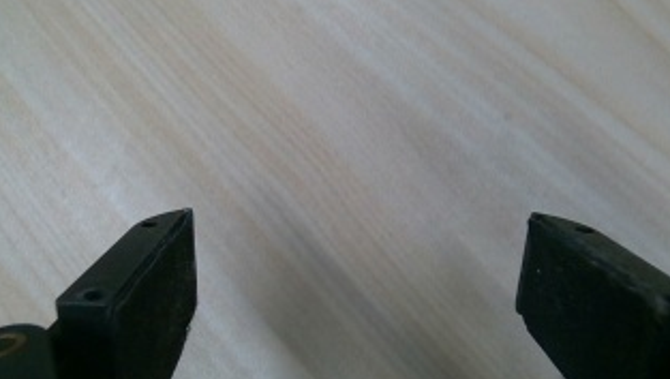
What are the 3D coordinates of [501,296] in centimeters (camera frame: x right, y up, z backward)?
(4.5, -2.9, -12.6)

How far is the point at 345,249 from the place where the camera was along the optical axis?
0.128 meters

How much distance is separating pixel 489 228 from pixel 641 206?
0.129 feet

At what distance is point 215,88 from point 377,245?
0.214 feet

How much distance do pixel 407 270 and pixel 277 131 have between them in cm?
5.3

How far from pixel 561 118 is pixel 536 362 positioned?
6.6 centimetres

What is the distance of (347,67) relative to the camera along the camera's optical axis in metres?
0.135

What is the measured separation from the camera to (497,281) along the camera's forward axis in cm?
12.7

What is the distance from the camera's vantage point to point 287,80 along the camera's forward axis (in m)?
0.135

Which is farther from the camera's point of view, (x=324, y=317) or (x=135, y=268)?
(x=324, y=317)

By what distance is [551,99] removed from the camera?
0.131 metres

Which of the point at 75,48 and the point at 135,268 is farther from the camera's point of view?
the point at 75,48

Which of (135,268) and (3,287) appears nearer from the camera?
(135,268)

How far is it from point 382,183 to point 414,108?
0.023 m

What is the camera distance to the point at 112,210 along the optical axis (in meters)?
0.132

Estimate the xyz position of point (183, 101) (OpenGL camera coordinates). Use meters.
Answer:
(-0.045, 0.026, -0.136)

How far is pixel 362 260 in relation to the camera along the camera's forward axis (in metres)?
0.128

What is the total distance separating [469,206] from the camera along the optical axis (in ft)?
0.424

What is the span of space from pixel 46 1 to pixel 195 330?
112 millimetres

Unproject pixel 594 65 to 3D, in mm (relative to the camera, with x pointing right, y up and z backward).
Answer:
(71, 34, -131)

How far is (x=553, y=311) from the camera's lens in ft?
0.276
